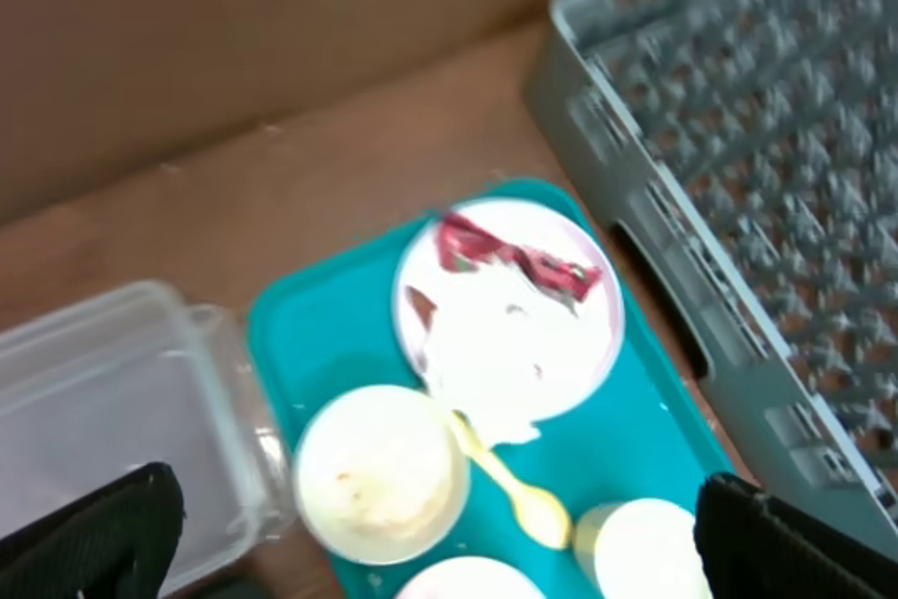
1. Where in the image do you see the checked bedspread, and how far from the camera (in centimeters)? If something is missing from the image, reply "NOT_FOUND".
NOT_FOUND
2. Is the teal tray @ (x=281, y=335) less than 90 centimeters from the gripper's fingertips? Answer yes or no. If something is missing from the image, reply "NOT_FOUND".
Yes.
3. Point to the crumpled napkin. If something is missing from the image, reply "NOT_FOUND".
(x=498, y=351)
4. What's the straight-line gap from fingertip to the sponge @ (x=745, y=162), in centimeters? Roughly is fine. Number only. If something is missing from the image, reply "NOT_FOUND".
NOT_FOUND
